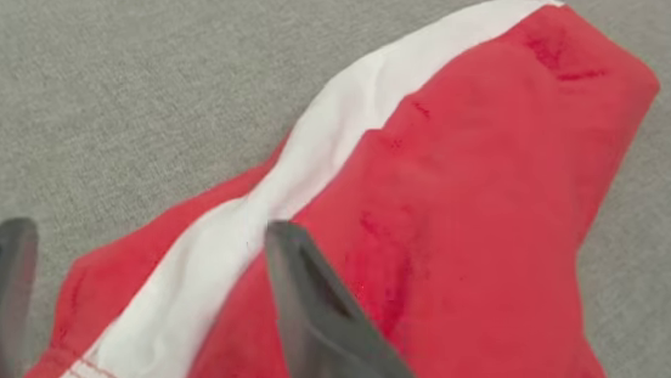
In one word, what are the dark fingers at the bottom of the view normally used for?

Gripping

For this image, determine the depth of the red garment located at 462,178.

0.198 m

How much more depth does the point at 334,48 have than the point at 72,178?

0.075 m

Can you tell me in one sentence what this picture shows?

A crumpled piece of red fabric with a white stripe lies on a grey textured surface, with two dark gripper fingers in front of it.

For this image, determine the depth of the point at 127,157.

0.200 m

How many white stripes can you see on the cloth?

There is one white stripe on the cloth.

